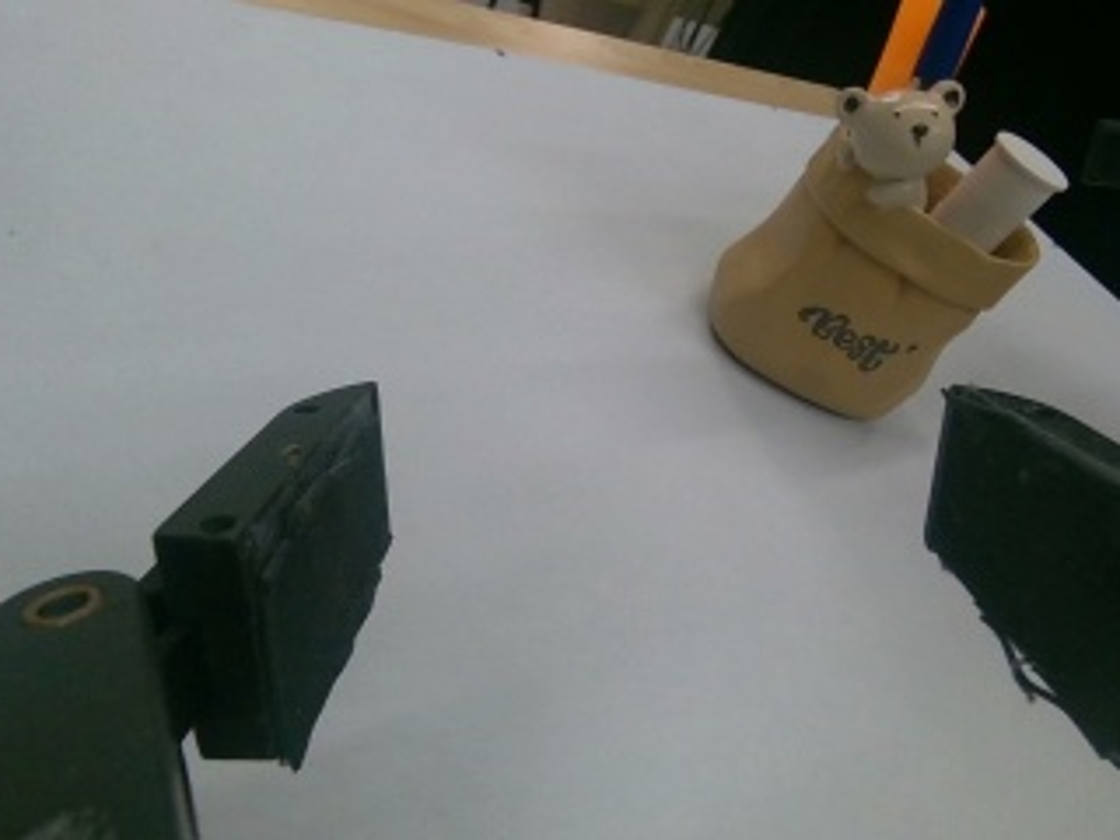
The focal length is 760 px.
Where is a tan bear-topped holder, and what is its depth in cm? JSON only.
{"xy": [852, 285], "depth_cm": 24.0}
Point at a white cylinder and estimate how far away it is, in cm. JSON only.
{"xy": [1016, 176], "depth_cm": 23.4}
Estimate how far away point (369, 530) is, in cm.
8.9
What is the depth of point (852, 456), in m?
0.27
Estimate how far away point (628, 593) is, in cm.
18.9
